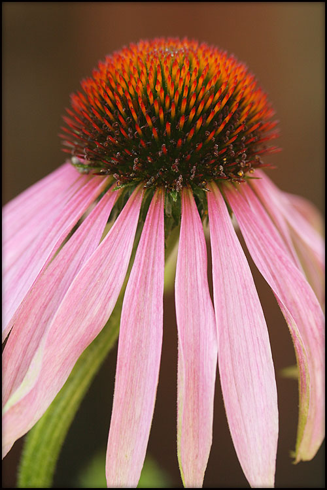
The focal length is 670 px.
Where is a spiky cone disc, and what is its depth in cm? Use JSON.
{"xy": [169, 117], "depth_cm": 10.1}
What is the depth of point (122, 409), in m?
0.085
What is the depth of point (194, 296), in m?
0.091
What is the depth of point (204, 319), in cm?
8.9
